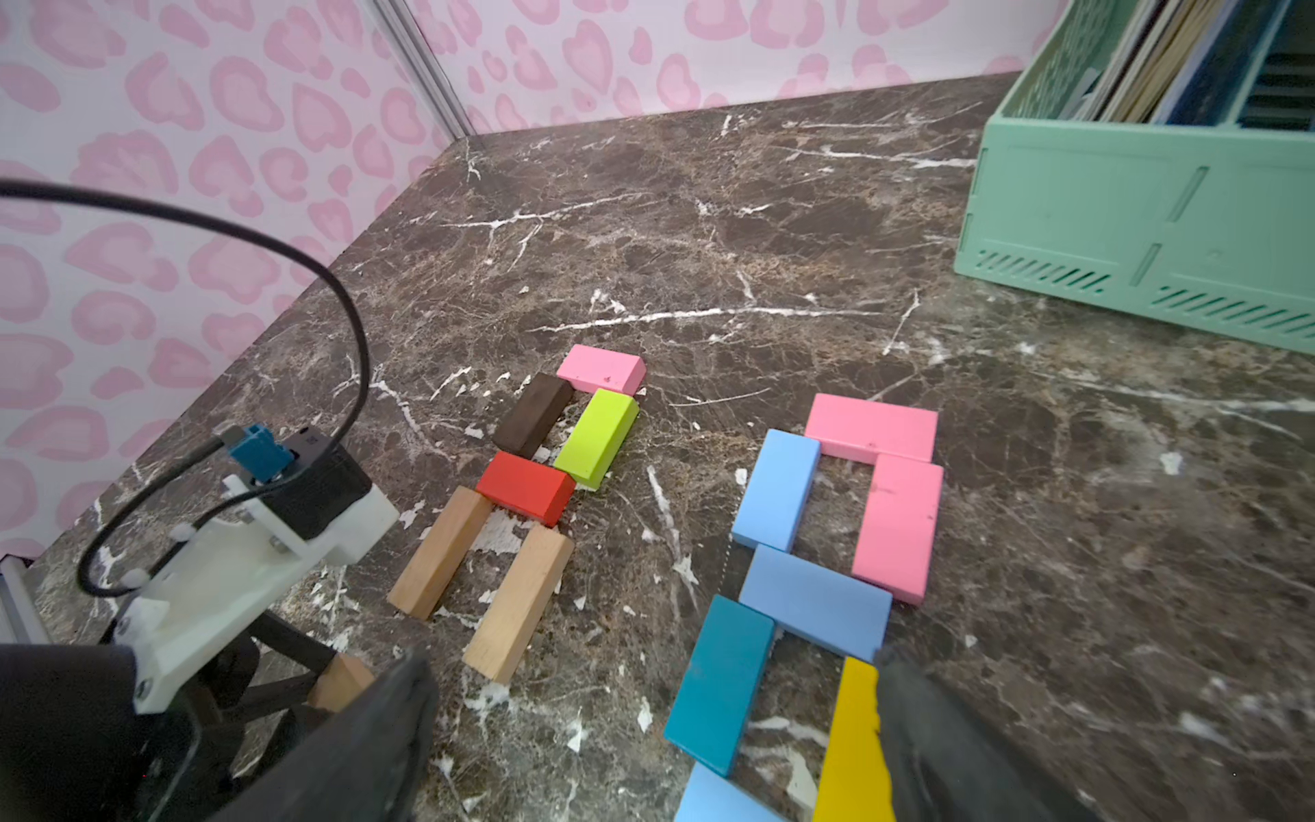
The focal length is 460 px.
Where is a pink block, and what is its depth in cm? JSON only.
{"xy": [601, 368], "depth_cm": 32.8}
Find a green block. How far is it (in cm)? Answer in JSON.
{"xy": [598, 438], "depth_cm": 29.6}
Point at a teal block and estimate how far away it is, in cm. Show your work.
Position in the image: (720, 684)
Edges: (685, 673), (754, 698)
Apparent size = √((754 − 685)² + (698 − 673)²) = 73 px
Real size ≈ 3.0 cm
Depth = focal length × real size / apparent size = 460 × 3.0 / 73 = 18.9 cm
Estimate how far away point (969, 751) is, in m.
0.068
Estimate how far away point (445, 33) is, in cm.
65.6
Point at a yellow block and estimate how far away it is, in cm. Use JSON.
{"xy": [854, 740], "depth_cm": 17.5}
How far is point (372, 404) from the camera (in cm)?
41.7
